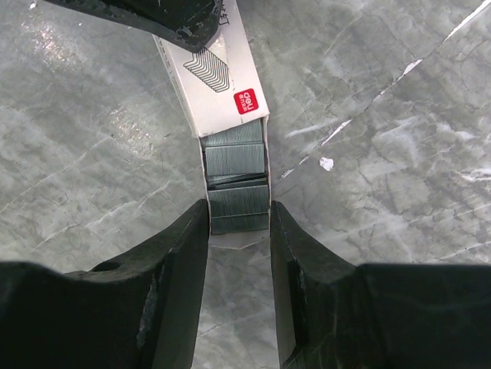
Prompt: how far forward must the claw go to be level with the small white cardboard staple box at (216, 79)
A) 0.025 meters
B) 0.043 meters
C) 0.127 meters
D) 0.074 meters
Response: A) 0.025 meters

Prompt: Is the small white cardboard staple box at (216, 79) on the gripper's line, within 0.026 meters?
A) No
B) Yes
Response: A) No

